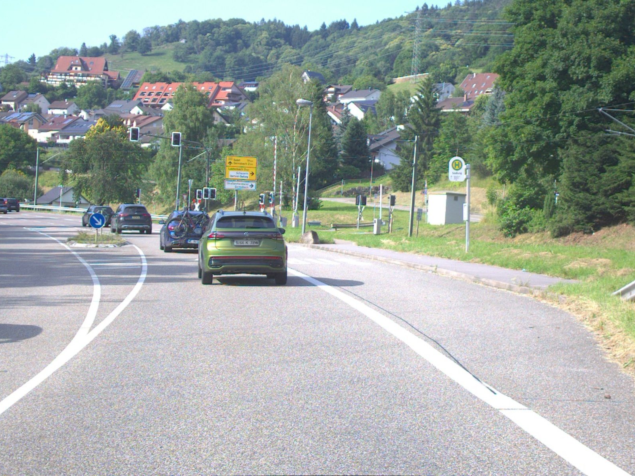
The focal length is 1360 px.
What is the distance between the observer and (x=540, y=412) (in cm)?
1059

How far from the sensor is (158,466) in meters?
8.16

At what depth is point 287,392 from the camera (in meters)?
11.5

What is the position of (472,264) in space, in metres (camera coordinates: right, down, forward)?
(4.17, 0.71, 36.64)

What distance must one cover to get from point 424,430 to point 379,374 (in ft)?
10.6

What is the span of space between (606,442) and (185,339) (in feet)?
25.6

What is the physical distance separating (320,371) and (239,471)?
16.8 ft

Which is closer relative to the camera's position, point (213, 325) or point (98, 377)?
point (98, 377)

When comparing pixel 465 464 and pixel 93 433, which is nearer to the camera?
pixel 465 464

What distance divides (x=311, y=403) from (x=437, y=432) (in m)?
1.52

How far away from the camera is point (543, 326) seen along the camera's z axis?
18.8 m

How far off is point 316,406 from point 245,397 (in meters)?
0.73

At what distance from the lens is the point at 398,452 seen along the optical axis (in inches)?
344

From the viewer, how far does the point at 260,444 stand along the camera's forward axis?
9028 mm

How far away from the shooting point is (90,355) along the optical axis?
14459 mm

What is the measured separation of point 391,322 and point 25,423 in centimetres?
930

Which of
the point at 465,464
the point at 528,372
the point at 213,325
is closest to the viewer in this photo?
the point at 465,464

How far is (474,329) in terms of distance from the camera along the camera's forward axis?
1804 cm

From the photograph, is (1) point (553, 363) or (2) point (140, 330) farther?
(2) point (140, 330)

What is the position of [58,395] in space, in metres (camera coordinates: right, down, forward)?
(-2.15, 1.30, 11.27)

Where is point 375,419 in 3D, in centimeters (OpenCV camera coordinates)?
(43, 134, 1015)

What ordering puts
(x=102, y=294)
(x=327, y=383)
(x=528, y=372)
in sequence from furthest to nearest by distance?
(x=102, y=294)
(x=528, y=372)
(x=327, y=383)

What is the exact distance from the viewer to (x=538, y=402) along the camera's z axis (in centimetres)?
1119
